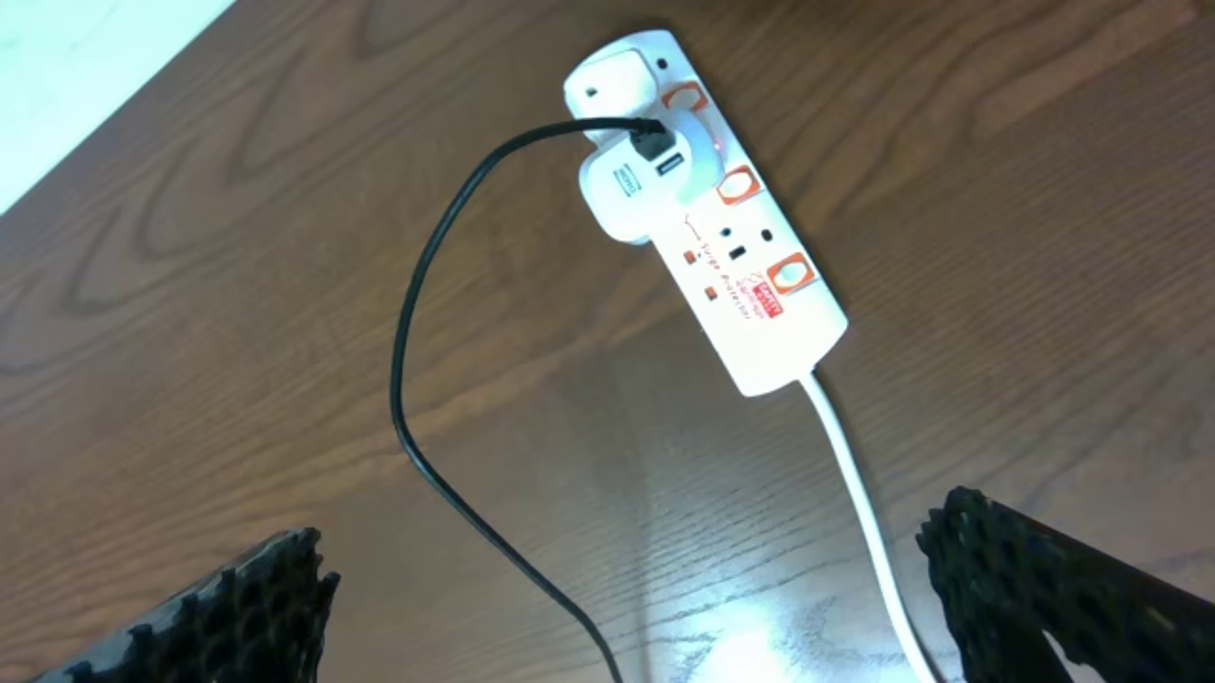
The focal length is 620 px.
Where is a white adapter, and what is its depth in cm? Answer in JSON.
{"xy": [686, 198], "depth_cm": 29.9}
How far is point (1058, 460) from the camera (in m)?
0.30
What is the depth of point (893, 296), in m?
0.32
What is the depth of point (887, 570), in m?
0.33
